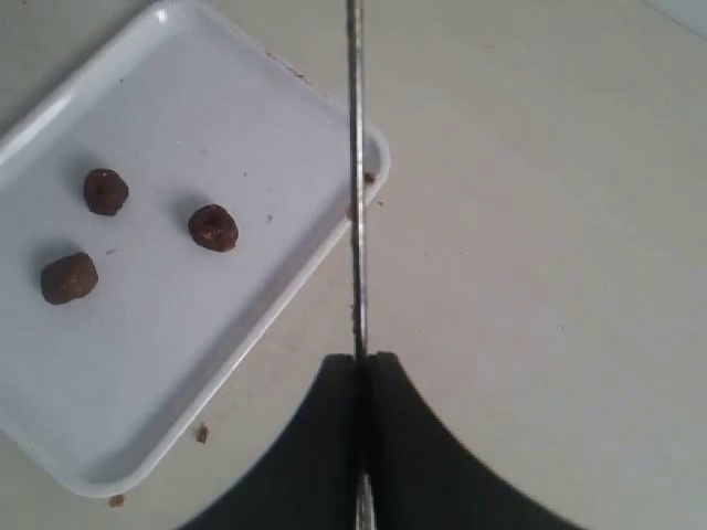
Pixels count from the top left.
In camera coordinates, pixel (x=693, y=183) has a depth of 35 centimetres.
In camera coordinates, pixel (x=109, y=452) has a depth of 29 centimetres.
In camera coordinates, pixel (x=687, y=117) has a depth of 37 centimetres.
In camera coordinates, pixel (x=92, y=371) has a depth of 30 centimetres.
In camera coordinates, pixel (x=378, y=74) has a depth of 36 centimetres.
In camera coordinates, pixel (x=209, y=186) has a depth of 33 centimetres.
